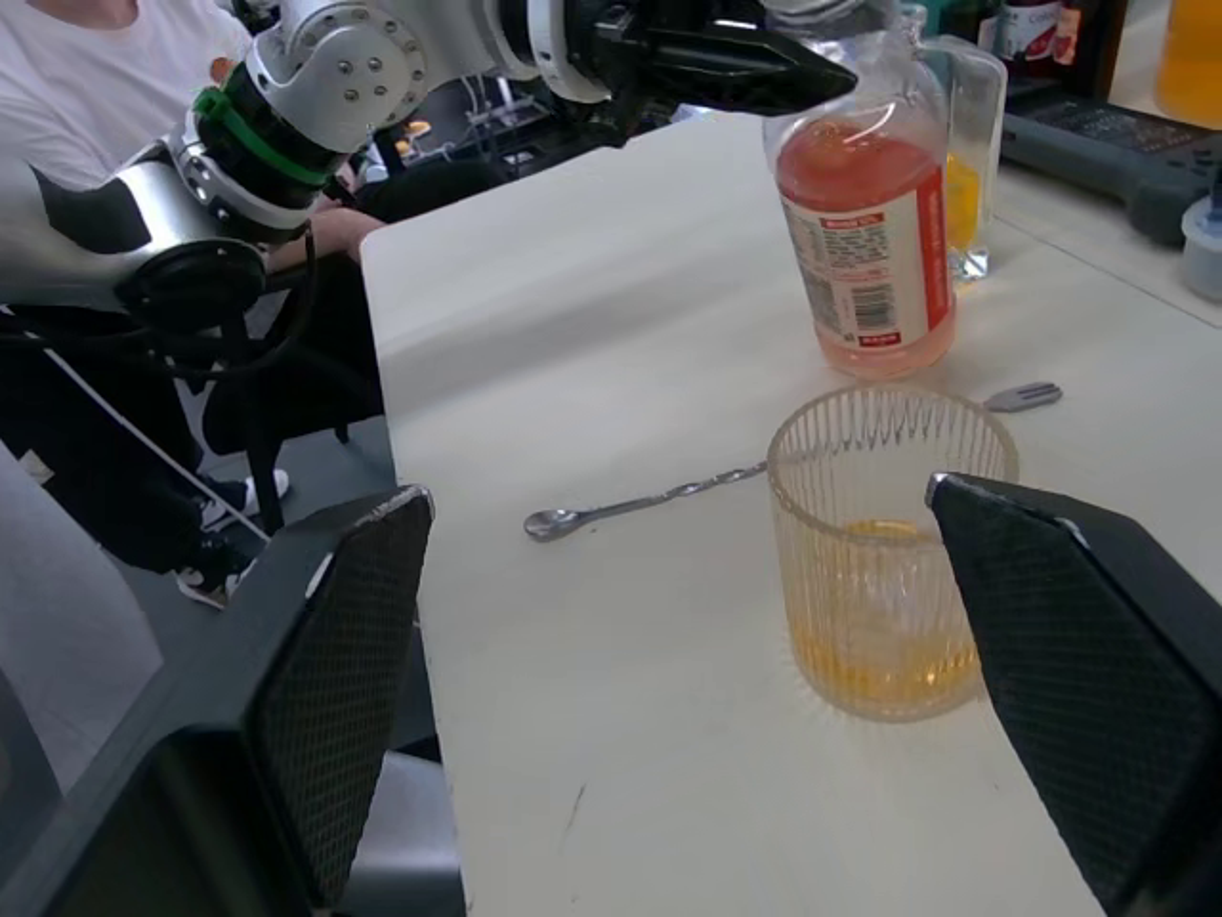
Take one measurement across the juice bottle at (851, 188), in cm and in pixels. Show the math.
Physical span ≈ 6.7 cm
Edge pixels: (779, 191), (943, 186)
Span in pixels = √((943 - 779)² + (191 - 186)²) = 164 px
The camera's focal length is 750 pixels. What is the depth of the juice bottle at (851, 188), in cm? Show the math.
Distance from the camera = focal length · physical span / span in pixels = 750 · 6.7 / 164 = 30.6 cm
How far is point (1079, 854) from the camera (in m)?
0.073
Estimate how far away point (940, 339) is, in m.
0.363
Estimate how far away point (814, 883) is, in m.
0.221
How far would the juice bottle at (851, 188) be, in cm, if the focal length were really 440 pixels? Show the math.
Distance from the camera = focal length · physical span / span in pixels = 440 · 6.7 / 164 = 18.0 cm
